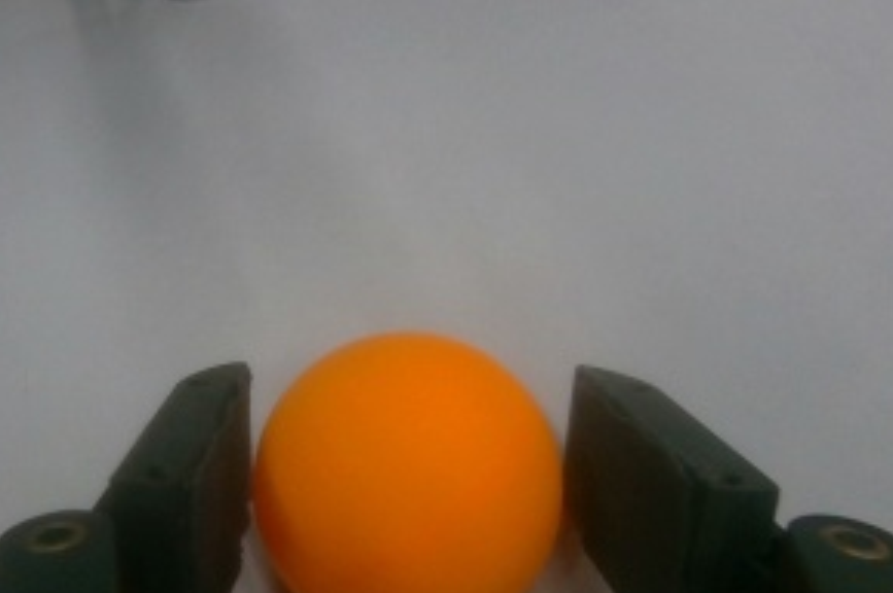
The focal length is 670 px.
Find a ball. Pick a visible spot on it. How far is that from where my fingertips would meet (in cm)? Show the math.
Where the fingertips would meet: at (401, 406), depth ~ 11.2 cm
Ball: at (406, 486), depth ~ 7.7 cm
Ahead = object depth - fingertip depth = 7.7 - 11.2 = -3.5 cm
Right of the fingertips ~ -0.2 cm
Down from the fingertips ~ 0.7 cm
Straight-line distance = sqrt(ahead**2 + right**2 + down**2) = sqrt((-3.5)**2 + (-0.2)**2 + 0.7**2) = 3.6 cm
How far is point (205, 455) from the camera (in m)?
0.070
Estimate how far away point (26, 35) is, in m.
0.181
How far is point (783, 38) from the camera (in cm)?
16.0
